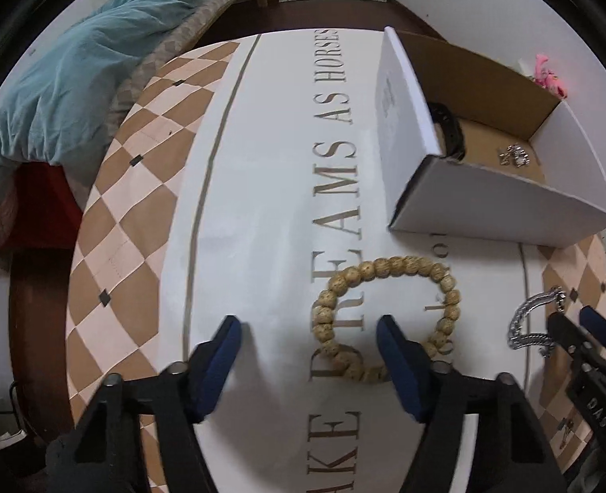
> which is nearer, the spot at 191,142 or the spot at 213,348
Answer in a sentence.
It looks like the spot at 213,348 is nearer.
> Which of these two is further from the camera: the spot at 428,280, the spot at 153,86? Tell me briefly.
The spot at 153,86, I'd say.
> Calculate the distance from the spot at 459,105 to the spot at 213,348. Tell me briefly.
Straight line: 234 millimetres.
